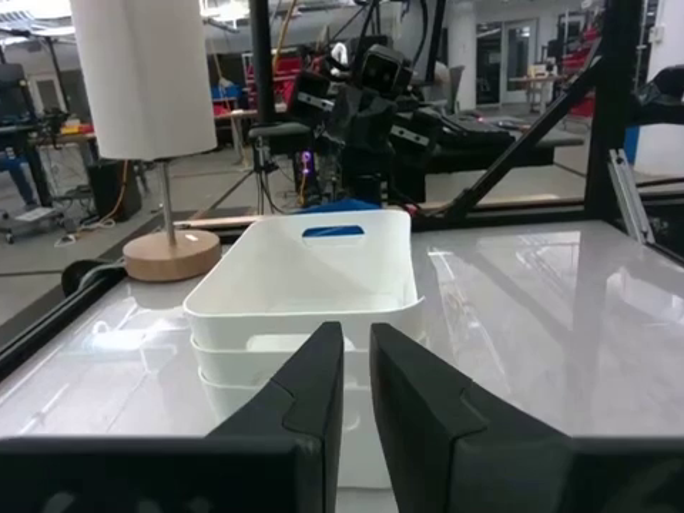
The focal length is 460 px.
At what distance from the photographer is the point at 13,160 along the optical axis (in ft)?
11.302

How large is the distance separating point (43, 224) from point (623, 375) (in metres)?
4.017

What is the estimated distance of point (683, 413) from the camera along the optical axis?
0.292 m

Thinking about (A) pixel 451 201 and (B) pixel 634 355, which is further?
(A) pixel 451 201

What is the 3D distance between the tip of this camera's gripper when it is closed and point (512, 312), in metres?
0.332

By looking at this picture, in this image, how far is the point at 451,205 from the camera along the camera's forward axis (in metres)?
0.628

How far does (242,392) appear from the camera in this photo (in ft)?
0.854

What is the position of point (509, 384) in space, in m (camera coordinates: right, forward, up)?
(0.117, 0.328, -0.089)

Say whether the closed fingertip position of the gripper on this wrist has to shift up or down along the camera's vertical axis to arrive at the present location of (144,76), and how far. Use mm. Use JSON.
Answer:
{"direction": "up", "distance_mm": 229}

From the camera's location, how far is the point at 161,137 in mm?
552

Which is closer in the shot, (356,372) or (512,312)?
(356,372)

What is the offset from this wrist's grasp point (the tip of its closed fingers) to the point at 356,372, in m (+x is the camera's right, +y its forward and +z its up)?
(0.004, 0.134, -0.041)

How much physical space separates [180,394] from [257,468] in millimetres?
347

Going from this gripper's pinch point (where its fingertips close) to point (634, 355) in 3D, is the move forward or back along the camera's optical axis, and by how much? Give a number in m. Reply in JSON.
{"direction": "forward", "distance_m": 0.234}

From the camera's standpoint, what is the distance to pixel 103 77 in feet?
1.701

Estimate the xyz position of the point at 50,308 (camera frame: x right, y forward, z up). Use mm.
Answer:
(-329, 498, -59)

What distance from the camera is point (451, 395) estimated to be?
0.070 metres

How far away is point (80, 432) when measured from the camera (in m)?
0.317

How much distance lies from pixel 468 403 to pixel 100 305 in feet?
1.653

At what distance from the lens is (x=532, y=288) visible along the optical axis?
1.454 ft

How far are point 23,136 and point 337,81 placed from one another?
378.1 centimetres

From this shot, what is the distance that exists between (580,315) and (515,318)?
5.3 cm

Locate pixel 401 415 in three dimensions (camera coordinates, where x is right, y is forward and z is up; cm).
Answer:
(1.0, 7.8, -2.7)

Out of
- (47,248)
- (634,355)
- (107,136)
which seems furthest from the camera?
(47,248)

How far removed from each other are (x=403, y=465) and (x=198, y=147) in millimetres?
571

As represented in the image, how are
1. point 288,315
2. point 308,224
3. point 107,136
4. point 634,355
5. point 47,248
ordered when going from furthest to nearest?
point 47,248 > point 107,136 > point 308,224 > point 634,355 > point 288,315

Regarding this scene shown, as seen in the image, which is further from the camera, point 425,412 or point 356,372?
point 356,372
